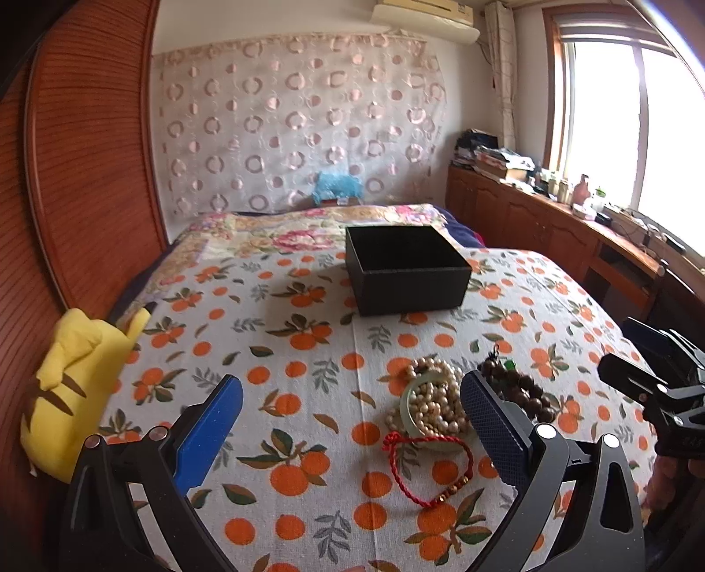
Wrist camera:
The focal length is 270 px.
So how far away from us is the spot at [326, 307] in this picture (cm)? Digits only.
30.8
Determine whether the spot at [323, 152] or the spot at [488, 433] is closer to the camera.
spot at [488, 433]
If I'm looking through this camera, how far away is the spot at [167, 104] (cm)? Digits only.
128.7
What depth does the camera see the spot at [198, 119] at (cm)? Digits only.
145.6
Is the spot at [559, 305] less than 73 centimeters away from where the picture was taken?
Yep.
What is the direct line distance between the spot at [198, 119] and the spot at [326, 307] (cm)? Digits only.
210.6
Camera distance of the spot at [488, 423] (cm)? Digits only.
8.0
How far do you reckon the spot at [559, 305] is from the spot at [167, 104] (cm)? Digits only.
248.4
